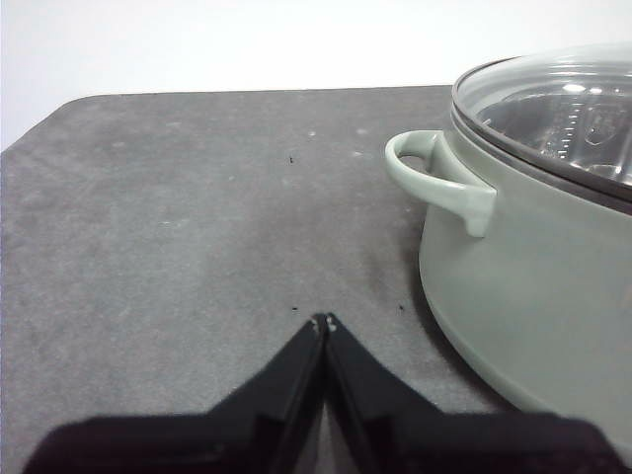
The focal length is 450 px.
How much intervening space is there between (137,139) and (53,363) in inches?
14.11

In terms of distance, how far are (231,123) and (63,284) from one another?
33.9cm

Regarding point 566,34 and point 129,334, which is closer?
point 129,334

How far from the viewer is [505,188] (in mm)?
186

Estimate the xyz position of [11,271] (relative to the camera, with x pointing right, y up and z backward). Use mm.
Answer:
(-239, -26, -344)

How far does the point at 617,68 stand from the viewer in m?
0.30

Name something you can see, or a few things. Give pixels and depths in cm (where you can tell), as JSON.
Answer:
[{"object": "sage-green steamer", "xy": [524, 297], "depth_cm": 19.5}, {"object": "glass lid", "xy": [553, 109]}]

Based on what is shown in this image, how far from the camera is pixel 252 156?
20.38 inches

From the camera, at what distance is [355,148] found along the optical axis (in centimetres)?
53.4

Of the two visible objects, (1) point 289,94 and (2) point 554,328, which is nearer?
(2) point 554,328

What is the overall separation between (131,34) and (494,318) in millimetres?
695

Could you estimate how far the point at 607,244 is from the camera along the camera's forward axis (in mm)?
158

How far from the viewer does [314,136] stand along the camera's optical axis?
22.25 inches

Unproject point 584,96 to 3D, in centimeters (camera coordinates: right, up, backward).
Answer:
(18.0, 9.8, -31.1)

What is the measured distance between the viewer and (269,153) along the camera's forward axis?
52.5 cm

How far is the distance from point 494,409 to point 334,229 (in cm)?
19.6

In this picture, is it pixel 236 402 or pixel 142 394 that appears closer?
pixel 236 402

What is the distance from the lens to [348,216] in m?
0.41
